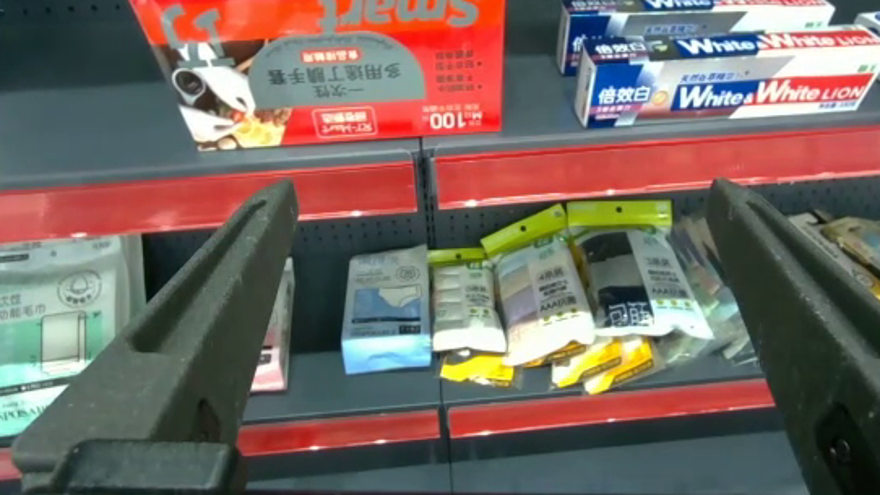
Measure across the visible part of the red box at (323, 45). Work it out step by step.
Actual size ≈ 23.2 cm
Edges: (156, 55), (501, 35)
Size in pixels = sqrt((501 - 156)^2 + (55 - 35)^2) = 346 px
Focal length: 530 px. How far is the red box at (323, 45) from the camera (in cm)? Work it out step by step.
Depth = focal length * actual size / size in pixels = 530 * 23.2 / 346 = 35.5 cm
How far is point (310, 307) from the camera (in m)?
0.807
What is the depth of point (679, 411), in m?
0.770
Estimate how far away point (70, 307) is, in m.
0.680
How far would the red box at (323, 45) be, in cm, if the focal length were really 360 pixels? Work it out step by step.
Depth = focal length * actual size / size in pixels = 360 * 23.2 / 346 = 24.1 cm
